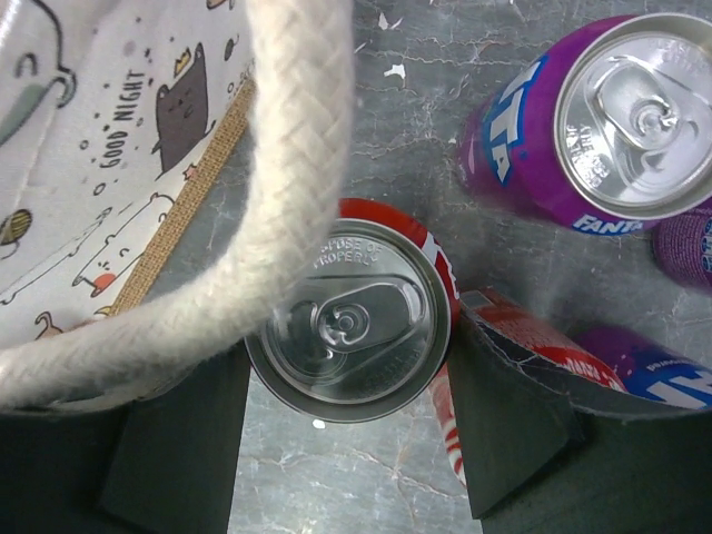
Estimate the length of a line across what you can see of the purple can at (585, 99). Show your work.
True span ≈ 5.9 cm
Edges: (585, 26), (585, 233)
Span in the image = 233 - 26 = 207 px
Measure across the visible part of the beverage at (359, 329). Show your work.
True span ≈ 6.0 cm
Edges: (303, 411), (427, 231)
Span in the image = √((427 - 303)² + (411 - 231)²) = 219 px
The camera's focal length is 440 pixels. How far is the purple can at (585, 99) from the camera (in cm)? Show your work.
Depth = focal length · true span / span in the image = 440 · 5.9 / 207 = 12.5 cm
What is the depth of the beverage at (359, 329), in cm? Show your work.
Depth = focal length · true span / span in the image = 440 · 6.0 / 219 = 12.1 cm
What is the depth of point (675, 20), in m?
0.112
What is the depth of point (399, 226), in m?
0.117
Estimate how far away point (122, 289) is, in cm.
23.2
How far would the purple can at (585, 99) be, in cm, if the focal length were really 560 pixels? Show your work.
Depth = focal length · true span / span in the image = 560 · 5.9 / 207 = 16.0 cm
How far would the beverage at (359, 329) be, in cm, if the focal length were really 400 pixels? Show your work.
Depth = focal length · true span / span in the image = 400 · 6.0 / 219 = 11.0 cm
